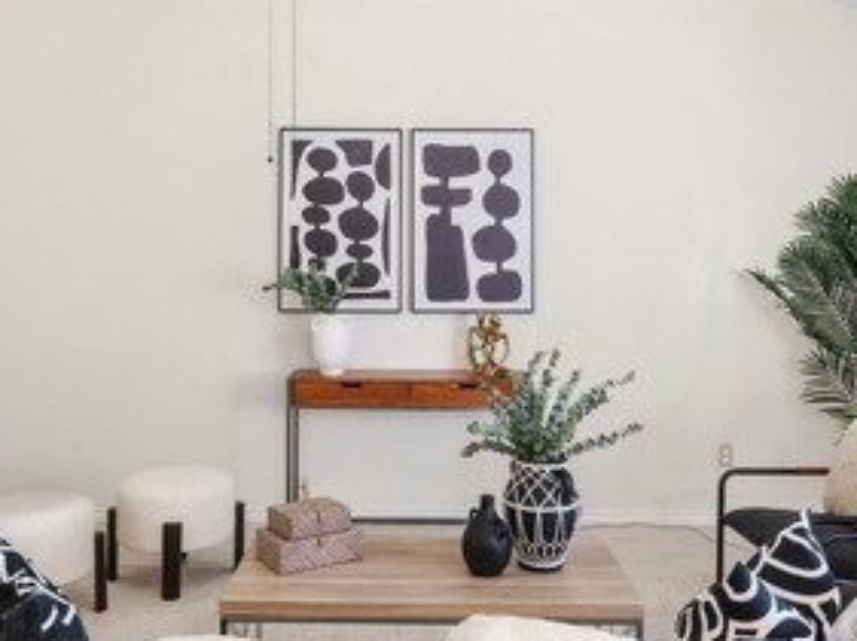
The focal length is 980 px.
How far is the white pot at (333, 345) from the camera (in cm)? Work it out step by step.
Opposite edges: (331, 313), (331, 377)
Physical span ≈ 29.7 cm
Span in the image = 377 − 313 = 64 px
Distance from the camera = focal length × physical span / span in the image = 980 × 29.7 / 64 = 454.8 cm
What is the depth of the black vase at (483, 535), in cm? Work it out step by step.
Opposite edges: (487, 493), (487, 578)
Physical span ≈ 23.2 cm
Span in the image = 578 − 493 = 85 px
Distance from the camera = focal length × physical span / span in the image = 980 × 23.2 / 85 = 267.5 cm
